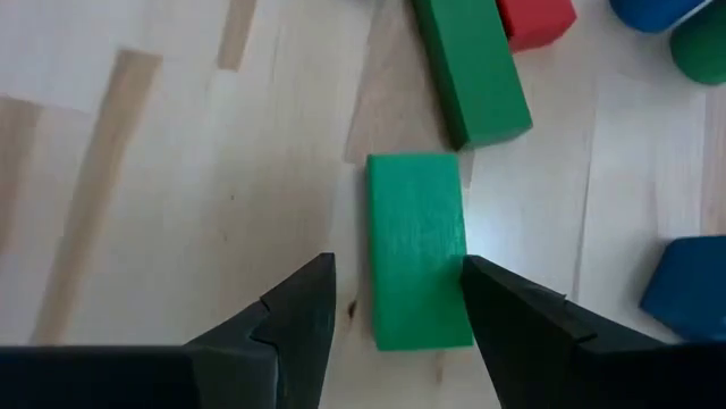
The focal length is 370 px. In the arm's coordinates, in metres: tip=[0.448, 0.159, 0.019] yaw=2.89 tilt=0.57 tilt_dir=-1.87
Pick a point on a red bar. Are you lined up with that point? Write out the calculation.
Red bar: at (539, 17)
Going straight down, the gripper lands at: (406, 268)
Offset right in the picture ~ 0.046 m
Offset up in the picture ~ 0.085 m
Picture right, in the arm's axes = (cos(yaw), sin(yaw)) = (cos(2.89), sin(2.89)) = (-0.969, 0.249)
Picture up, in the arm's axes = (-sin(yaw), cos(yaw)) = (-0.249, -0.969)
Move = offset right * picture right + offset up * picture up = 0.046 * (-0.969, 0.249) + 0.085 * (-0.249, -0.969) = (-0.066, -0.071) m
New position = tip + move = (0.448, 0.159) + (-0.066, -0.071) = (0.382, 0.088) m
Distance to move = sqrt((-0.066)**2 + (-0.071)**2) = 0.097 m
Lined up (within 0.02 m)? 0.097 >= 0.02, so no
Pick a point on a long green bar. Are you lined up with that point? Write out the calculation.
Long green bar: at (471, 74)
Going straight down, the gripper lands at: (406, 268)
Offset right in the picture ~ 0.022 m
Offset up in the picture ~ 0.063 m
Picture right, in the arm's axes = (cos(yaw), sin(yaw)) = (cos(2.89), sin(2.89)) = (-0.969, 0.249)
Picture up, in the arm's axes = (-sin(yaw), cos(yaw)) = (-0.249, -0.969)
Move = offset right * picture right + offset up * picture up = 0.022 * (-0.969, 0.249) + 0.063 * (-0.249, -0.969) = (-0.037, -0.056) m
New position = tip + move = (0.448, 0.159) + (-0.037, -0.056) = (0.411, 0.103) m
Distance to move = sqrt((-0.037)**2 + (-0.056)**2) = 0.067 m
Lined up (within 0.02 m)? 0.067 >= 0.02, so no
